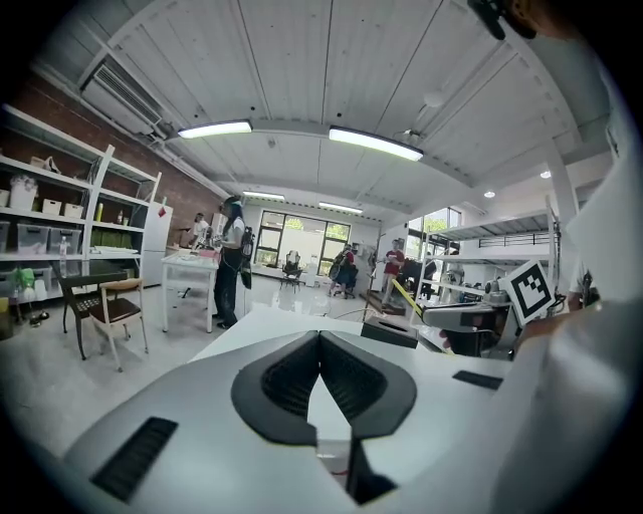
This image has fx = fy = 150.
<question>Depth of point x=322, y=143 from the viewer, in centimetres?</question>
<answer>It's about 214.5 cm away.</answer>
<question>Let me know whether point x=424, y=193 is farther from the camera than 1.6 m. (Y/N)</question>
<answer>Y</answer>
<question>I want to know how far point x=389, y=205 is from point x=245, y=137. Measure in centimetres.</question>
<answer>I'd say 369.6 cm.</answer>
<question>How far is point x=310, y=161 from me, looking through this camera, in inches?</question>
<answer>That's 107.3 in.</answer>
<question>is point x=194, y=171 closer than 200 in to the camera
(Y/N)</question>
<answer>Y</answer>
